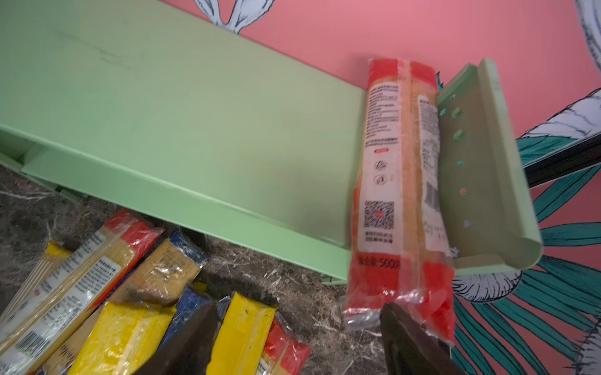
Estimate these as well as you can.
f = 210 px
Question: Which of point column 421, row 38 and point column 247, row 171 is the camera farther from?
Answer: point column 421, row 38

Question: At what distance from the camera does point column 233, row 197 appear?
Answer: 180 mm

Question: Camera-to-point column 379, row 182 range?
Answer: 185 mm

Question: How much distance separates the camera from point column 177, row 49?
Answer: 226 mm

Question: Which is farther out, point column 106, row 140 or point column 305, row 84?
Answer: point column 305, row 84

